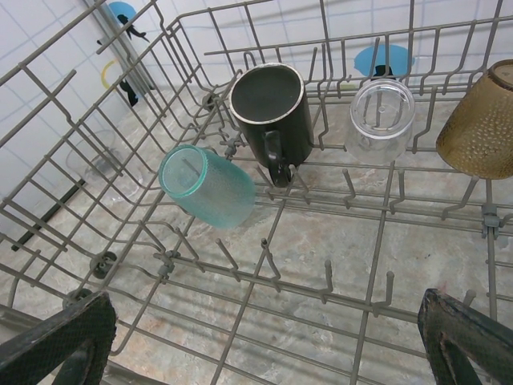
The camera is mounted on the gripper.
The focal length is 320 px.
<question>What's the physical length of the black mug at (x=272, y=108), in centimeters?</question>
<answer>12.3 cm</answer>
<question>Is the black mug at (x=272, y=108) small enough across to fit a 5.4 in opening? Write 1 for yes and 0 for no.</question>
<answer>1</answer>
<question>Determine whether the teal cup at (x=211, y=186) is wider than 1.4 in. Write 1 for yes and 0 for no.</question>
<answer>1</answer>
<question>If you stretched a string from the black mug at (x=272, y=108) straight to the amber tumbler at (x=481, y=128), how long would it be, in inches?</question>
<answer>7.1 in</answer>
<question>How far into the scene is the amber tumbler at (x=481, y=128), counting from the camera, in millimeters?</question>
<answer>254 mm</answer>
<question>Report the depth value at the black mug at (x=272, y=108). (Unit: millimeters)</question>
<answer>312 mm</answer>
